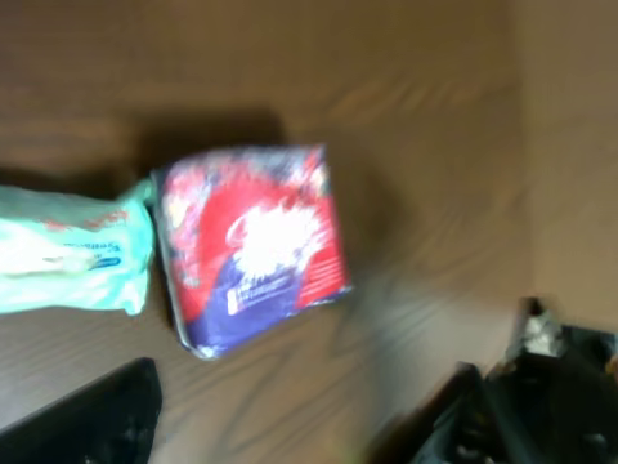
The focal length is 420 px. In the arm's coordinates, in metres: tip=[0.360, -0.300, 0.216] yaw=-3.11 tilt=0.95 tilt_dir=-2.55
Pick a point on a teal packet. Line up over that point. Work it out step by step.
Teal packet: at (40, 249)
Where the gripper would land: (77, 291)
Gap right in the image: about -0.018 m
Gap up in the image: about 0.023 m
Image right, in the arm's axes = (cos(yaw), sin(yaw)) = (cos(-3.11), sin(-3.11)) = (-1.000, -0.032)
Image up, in the arm's axes = (-sin(yaw), cos(yaw)) = (0.032, -1.000)
Move = gap right * image right + gap up * image up = -0.018 * (-1.000, -0.032) + 0.023 * (0.032, -1.000) = (0.019, -0.022) m
New position = tip + move = (0.360, -0.300) + (0.019, -0.022) = (0.379, -0.322) m
Distance to move = sqrt(0.019^2 + (-0.022)^2) = 0.029 m
Lined up to begin with (within 0.02 m)? 0.029 >= 0.02, so no
